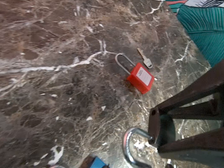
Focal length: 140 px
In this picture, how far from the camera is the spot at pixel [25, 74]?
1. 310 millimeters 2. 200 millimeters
2. 200 millimeters
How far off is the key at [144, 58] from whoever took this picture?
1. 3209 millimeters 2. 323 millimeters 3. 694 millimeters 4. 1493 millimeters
2. 323 millimeters
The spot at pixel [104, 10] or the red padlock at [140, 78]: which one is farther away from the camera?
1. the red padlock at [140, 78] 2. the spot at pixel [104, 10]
2. the spot at pixel [104, 10]
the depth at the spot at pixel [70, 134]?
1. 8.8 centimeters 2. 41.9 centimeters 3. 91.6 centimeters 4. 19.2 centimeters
4. 19.2 centimeters
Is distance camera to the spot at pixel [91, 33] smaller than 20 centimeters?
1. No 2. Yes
1. No
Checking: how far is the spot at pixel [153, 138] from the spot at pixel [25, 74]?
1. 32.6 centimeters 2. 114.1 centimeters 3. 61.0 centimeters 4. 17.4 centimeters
4. 17.4 centimeters
